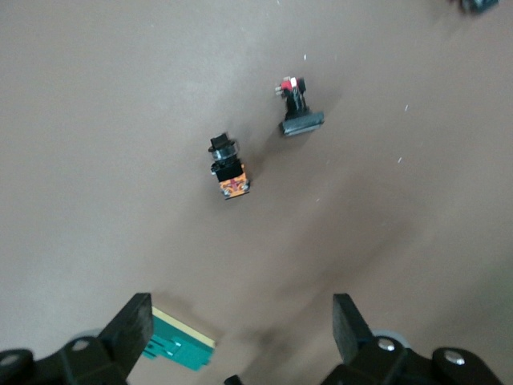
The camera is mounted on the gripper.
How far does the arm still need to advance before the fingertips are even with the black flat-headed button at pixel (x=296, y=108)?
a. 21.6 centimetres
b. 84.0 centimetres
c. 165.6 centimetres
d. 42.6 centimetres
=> a
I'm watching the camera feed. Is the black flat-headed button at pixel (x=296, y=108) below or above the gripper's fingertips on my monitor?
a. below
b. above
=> b
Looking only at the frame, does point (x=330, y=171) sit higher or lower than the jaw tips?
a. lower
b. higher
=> b
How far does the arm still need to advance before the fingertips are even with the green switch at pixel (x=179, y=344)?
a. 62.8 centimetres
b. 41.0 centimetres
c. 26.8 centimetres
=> c
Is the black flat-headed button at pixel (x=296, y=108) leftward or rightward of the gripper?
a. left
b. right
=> b
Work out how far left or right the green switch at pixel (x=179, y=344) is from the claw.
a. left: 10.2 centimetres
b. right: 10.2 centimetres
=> a
